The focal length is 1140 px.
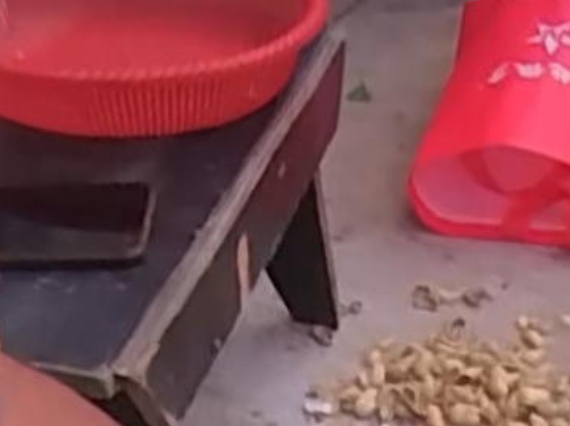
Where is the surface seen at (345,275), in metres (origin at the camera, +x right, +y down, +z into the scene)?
(0.063, 0.065, 1.186)

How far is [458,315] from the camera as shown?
3.712 ft

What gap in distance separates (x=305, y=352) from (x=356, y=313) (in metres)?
0.066

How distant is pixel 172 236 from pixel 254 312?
17.85 inches

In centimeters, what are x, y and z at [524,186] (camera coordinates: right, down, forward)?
(26.0, -2.8, 121.8)

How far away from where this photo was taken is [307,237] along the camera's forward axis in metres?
1.083

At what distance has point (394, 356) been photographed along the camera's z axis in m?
1.043

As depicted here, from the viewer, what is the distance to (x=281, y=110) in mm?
828

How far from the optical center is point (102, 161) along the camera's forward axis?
79.5cm

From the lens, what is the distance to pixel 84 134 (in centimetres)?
79.9

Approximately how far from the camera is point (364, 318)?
1.130 m

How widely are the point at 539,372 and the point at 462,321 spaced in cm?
10.8

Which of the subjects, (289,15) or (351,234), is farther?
(351,234)

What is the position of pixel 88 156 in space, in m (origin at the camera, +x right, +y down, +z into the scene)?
(-0.135, -0.039, 0.794)

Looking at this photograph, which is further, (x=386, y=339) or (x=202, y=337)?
(x=386, y=339)

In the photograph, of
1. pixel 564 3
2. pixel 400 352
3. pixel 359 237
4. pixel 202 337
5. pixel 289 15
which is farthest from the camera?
pixel 564 3

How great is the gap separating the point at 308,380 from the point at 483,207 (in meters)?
0.320

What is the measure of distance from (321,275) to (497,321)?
0.184 m

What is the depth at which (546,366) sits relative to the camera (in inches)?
40.40

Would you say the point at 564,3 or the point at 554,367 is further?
the point at 564,3

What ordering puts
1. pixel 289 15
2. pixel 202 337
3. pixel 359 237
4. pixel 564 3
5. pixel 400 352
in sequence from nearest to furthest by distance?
pixel 202 337
pixel 289 15
pixel 400 352
pixel 359 237
pixel 564 3

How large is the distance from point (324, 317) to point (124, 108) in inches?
15.60

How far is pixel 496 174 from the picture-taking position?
1215 mm
